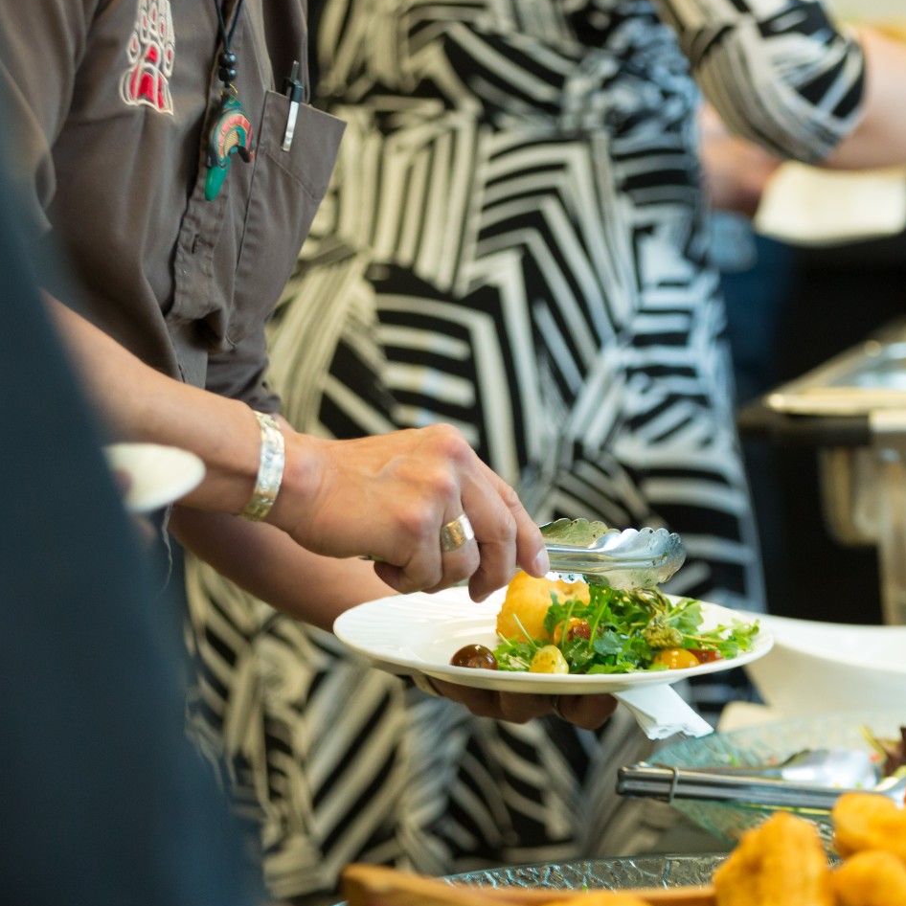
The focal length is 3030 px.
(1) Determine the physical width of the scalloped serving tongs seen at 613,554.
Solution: 0.04 metres.
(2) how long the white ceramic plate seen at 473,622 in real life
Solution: 0.28 metres.
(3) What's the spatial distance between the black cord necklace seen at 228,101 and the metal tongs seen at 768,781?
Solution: 0.55 metres.
